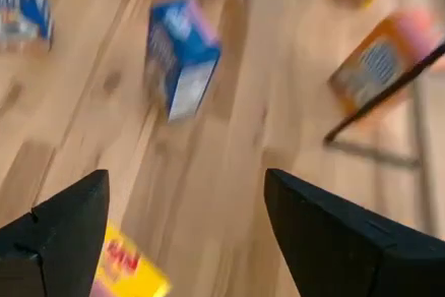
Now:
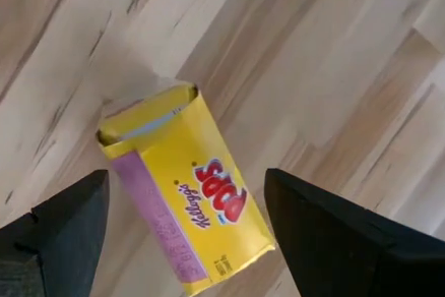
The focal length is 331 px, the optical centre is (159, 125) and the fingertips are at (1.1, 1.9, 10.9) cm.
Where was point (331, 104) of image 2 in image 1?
[236, 213]
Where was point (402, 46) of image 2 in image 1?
[263, 162]
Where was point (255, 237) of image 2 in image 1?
[159, 283]
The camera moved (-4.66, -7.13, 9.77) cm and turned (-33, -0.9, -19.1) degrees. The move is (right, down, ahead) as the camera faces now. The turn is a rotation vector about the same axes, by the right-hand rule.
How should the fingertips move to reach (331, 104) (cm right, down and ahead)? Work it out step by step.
Match in image 1: (236, 213)
Lens distortion: small
Without the rotation = (236, 213) rotated by (33, 0.9, 19.1) degrees = (240, 42)
Shift in x = 240 − 331 = -91 px
Pixels from centre = 240 − 159 = 81 px
Depth = (focal length × move right − pixels from centre × move ahead) ÷ shift = (331 × (-4.66) − 81 × 9.77) ÷ (-91) = (-1542.46 − 791.37) ÷ (-91) = -2333.83 ÷ (-91) = 25.6 cm
Right of the camera = (x − centre x) × depth ÷ focal length = (331 − 159) × 25.6 ÷ 331 = 13.3 cm
Down from the camera = (y − centre y) × depth ÷ focal length = (104 − 125) × 25.6 ÷ 331 = -1.6 cm
From the fingertips = (right, down, depth) − fingertips = (13.3, -1.6, 25.6) − (1.1, 1.9, 10.9) = (12.2, -3.5, 14.7) cm
Would closing now pinch that exact spot? no
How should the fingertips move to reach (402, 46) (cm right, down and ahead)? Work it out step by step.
Match in image 1: (263, 162)
Lens distortion: small
Without the rotation = (263, 162) rotated by (33, 0.9, 19.1) degrees = (292, 1)
Shift in x = 292 − 402 = -110 px
Pixels from centre = 292 − 159 = 133 px
Depth = (focal length × move right − pixels from centre × move ahead) ÷ shift = (331 × (-4.66) − 133 × 9.77) ÷ (-110) = (-1542.46 − 1299.41) ÷ (-110) = -2841.87 ÷ (-110) = 25.8 cm
Right of the camera ≈ 19.2 cm
Down from the camera ≈ -6.3 cm
From the fingertips = (right, down, depth) − fingertips = (19.2, -6.3, 25.8) − (1.1, 1.9, 10.9) = (18.1, -8.2, 14.9) cm
Would closing now pinch that exact spot? no
